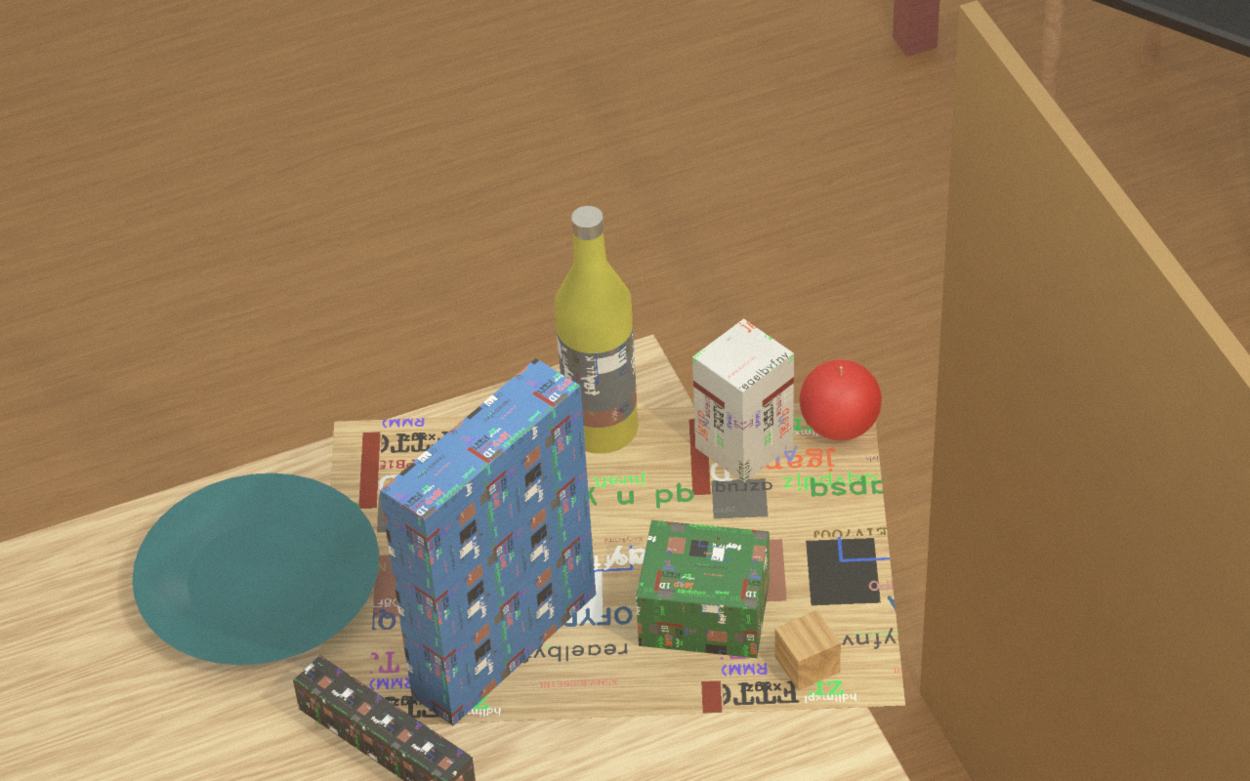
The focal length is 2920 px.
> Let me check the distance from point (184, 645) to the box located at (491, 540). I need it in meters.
Roughly 0.37 metres
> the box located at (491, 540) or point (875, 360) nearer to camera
The box located at (491, 540)
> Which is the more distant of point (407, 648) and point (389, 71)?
Point (389, 71)
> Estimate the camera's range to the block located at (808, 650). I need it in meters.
Roughly 2.75 metres
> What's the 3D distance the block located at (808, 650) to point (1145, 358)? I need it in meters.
Roughly 0.43 metres
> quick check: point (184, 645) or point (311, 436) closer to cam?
Point (184, 645)
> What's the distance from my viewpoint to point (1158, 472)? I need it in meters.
Roughly 2.84 metres
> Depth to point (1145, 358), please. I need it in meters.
Roughly 2.79 metres
